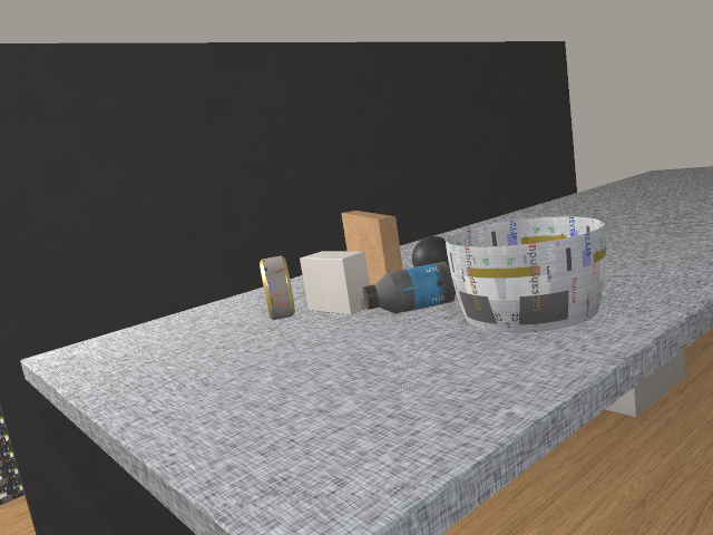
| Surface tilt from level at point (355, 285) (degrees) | 90 |
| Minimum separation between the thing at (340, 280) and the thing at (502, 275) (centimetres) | 13.5 |
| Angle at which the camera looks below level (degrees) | 11 |
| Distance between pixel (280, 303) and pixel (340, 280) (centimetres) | 8.5 |
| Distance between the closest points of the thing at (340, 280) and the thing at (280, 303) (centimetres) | 2.1 |
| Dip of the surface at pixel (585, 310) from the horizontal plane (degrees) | 76 |
